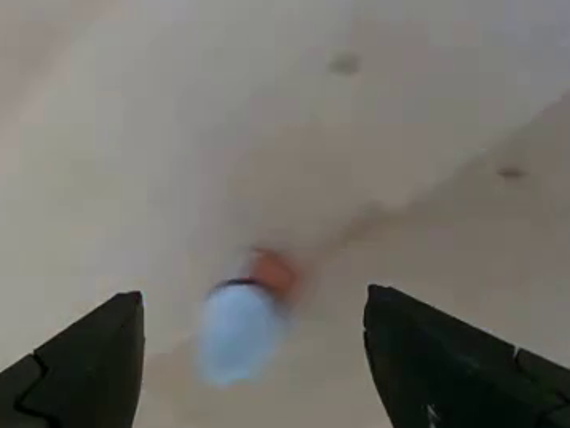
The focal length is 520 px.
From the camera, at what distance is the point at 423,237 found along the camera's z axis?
0.460 feet

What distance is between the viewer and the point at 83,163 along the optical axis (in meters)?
0.146

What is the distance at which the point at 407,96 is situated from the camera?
131 mm

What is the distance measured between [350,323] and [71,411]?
0.099 metres

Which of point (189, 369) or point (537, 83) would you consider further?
point (189, 369)

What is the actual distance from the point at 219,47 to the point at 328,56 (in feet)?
0.091

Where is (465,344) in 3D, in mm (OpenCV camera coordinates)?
(26, 19, 81)

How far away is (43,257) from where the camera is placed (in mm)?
157

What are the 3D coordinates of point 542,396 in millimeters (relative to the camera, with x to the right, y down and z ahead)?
(30, 21, 66)

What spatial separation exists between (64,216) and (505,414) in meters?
0.129

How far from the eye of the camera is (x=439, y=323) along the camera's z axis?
90 millimetres

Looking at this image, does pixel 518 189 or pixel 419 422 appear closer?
pixel 419 422

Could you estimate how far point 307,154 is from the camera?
0.138 m

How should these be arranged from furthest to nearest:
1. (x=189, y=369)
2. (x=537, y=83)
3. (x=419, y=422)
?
(x=189, y=369) > (x=537, y=83) > (x=419, y=422)

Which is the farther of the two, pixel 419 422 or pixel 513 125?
pixel 513 125

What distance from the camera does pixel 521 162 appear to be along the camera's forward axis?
0.132m

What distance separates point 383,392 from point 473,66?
7.7cm

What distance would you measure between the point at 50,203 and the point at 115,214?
22 mm

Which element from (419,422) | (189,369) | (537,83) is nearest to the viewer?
(419,422)

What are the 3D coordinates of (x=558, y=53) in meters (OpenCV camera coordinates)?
(0.060, -0.036, 0.125)

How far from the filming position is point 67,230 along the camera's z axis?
153mm

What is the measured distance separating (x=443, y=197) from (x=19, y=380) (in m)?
0.107

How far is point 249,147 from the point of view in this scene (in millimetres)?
139
